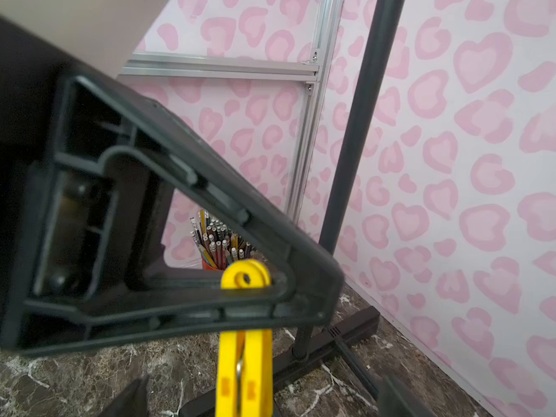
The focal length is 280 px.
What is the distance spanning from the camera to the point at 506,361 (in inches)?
18.80

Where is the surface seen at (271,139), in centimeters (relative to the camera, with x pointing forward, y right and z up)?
(67.5, -1.8, 15.4)

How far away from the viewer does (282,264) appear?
7.1cm

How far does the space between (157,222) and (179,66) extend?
44.4cm

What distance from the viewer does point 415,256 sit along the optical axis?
1.859 feet

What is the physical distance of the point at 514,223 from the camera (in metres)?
0.440

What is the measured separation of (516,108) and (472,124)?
5.4cm

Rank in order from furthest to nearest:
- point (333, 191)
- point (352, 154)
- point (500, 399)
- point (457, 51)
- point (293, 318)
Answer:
point (500, 399), point (457, 51), point (333, 191), point (352, 154), point (293, 318)

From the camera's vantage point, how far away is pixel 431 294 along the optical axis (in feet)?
1.823

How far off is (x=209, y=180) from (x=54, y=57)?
0.040 m

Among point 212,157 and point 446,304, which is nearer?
point 212,157

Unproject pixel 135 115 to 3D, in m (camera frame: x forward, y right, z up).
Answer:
(0.060, -0.031, 0.019)

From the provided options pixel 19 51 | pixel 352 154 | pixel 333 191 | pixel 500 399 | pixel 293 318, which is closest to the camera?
pixel 19 51

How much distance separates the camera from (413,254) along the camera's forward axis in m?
0.570

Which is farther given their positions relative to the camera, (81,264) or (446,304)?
(446,304)

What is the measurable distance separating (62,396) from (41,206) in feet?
1.576

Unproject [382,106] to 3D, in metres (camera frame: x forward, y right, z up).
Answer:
(0.565, 0.202, 0.185)

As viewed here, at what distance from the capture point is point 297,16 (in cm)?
56.9

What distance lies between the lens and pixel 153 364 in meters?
0.440

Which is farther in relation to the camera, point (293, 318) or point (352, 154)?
point (352, 154)

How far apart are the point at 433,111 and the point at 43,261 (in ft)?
1.845

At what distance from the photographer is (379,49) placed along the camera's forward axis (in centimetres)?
25.3

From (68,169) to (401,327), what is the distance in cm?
66.8
